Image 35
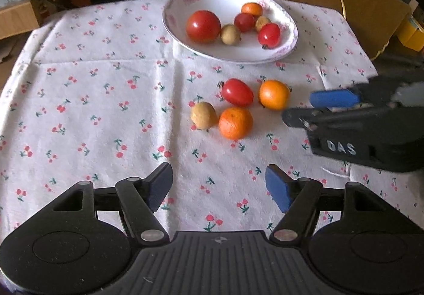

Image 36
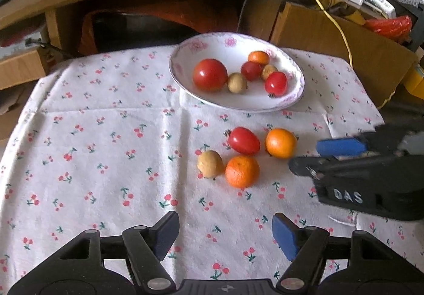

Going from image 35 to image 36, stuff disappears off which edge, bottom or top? bottom
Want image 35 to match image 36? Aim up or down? up
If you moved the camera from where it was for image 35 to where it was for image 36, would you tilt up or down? up
